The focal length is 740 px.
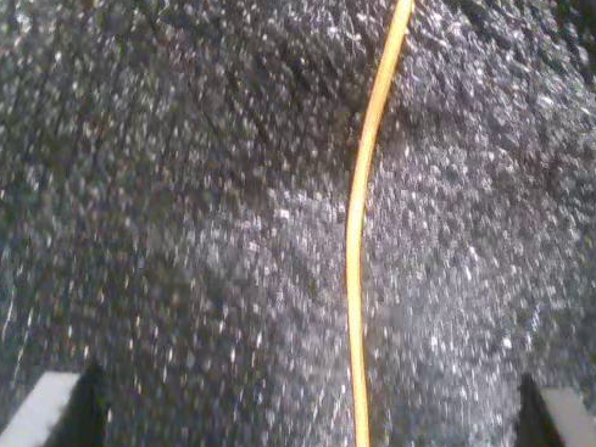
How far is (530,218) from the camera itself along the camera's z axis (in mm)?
326

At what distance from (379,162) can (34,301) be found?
16.2 cm

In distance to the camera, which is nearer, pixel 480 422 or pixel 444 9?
pixel 444 9

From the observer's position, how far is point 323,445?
0.35 metres

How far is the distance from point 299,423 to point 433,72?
0.17 m

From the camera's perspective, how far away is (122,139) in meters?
0.31

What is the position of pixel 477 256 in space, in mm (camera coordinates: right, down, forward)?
(80, 15, 330)

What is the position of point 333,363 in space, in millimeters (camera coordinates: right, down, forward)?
(16, 64, 339)

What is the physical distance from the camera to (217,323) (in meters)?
0.33

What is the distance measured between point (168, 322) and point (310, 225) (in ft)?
0.25

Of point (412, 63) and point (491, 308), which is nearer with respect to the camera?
point (412, 63)

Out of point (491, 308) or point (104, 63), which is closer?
point (104, 63)

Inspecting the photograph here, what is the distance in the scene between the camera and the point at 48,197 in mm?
319

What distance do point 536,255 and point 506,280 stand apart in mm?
18

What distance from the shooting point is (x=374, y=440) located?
13.64 inches

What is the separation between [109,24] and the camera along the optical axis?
0.991 feet

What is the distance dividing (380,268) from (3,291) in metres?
0.17

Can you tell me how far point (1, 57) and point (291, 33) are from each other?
0.12m

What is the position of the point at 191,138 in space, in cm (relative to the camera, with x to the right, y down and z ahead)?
(-4.5, -3.6, 31.4)

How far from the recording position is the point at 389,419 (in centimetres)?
34.5

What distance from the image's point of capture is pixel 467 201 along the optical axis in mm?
324
